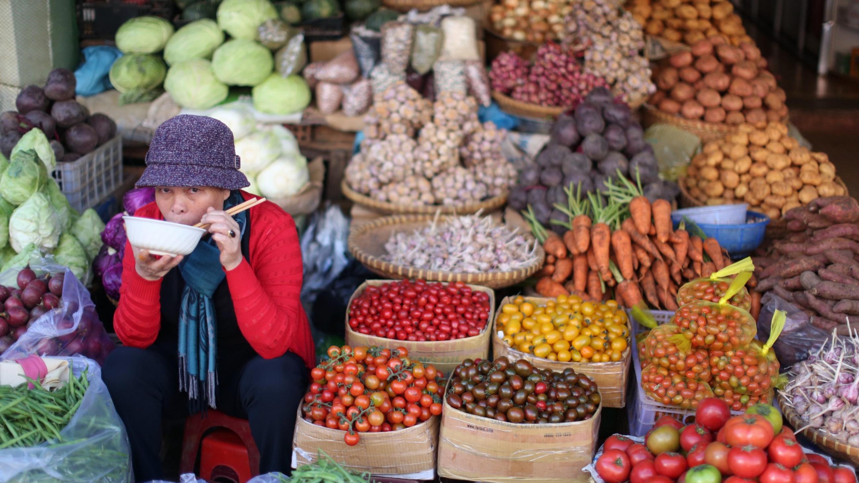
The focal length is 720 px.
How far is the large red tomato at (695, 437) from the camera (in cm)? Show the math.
Opposite edges: (680, 445), (711, 433)
Actual size ≈ 9.2 cm
Apparent size = sqrt((711 - 680)^2 + (445 - 433)^2) = 33 px
Distance = focal length * actual size / apparent size = 720 * 9.2 / 33 = 200.7 cm
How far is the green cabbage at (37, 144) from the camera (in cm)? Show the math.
Opposite edges: (12, 148), (55, 164)
Actual size ≈ 21.3 cm
Apparent size = sqrt((55 - 12)^2 + (164 - 148)^2) = 46 px
Distance = focal length * actual size / apparent size = 720 * 21.3 / 46 = 333.4 cm
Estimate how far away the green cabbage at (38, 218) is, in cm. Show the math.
Opposite edges: (38, 191), (38, 246)
Actual size ≈ 23.3 cm
Apparent size = 246 - 191 = 55 px
Distance = focal length * actual size / apparent size = 720 * 23.3 / 55 = 305.0 cm
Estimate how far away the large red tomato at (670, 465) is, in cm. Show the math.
Opposite edges: (654, 465), (687, 465)
Actual size ≈ 8.7 cm
Apparent size = 687 - 654 = 33 px
Distance = focal length * actual size / apparent size = 720 * 8.7 / 33 = 189.8 cm
